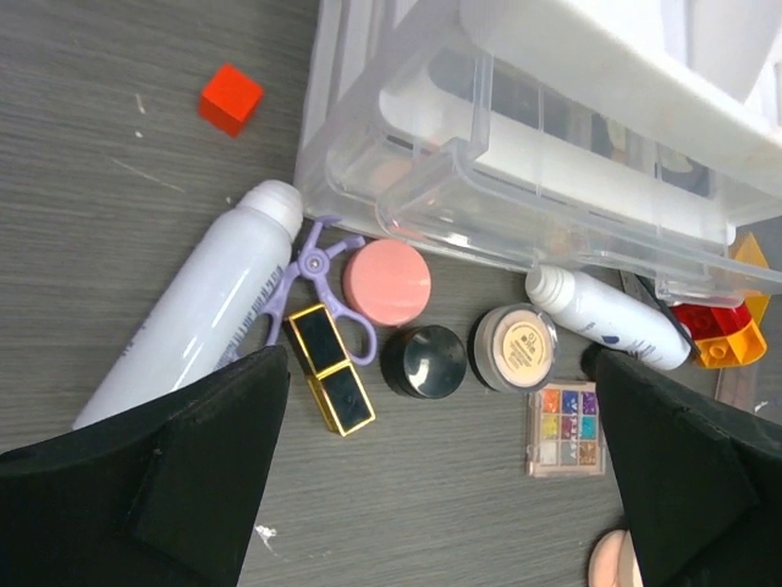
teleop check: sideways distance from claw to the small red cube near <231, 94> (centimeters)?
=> Left by 11.6 cm
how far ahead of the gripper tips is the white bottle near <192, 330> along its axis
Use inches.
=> 2.5 in
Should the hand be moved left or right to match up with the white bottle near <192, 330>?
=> Left
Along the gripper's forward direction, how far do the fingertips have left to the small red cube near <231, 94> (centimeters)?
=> 18.6 cm
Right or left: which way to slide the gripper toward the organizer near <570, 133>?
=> Right
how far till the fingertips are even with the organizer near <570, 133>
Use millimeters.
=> 132 mm
